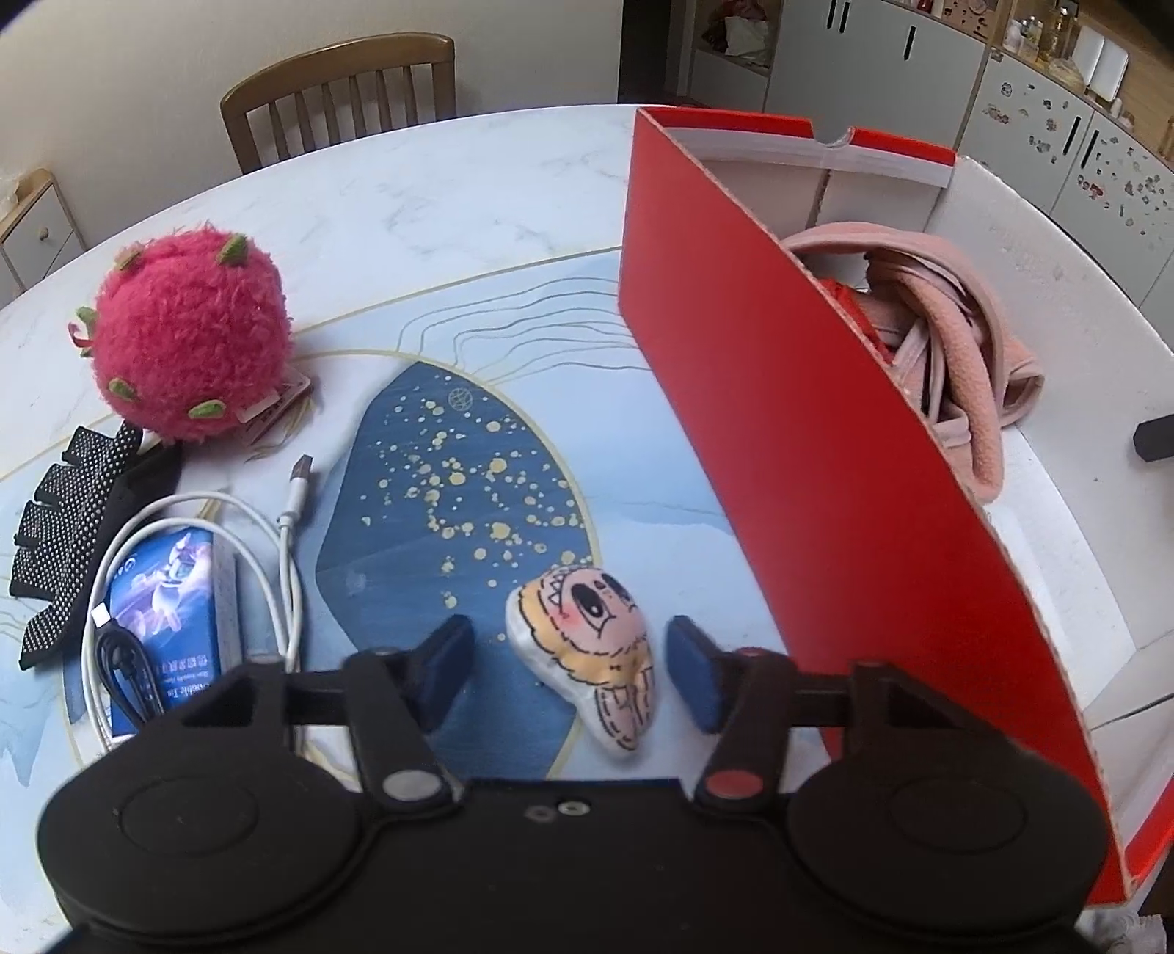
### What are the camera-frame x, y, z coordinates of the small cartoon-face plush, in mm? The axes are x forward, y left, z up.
(135, -1, -40)

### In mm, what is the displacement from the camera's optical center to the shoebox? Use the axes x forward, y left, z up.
(115, -60, 8)

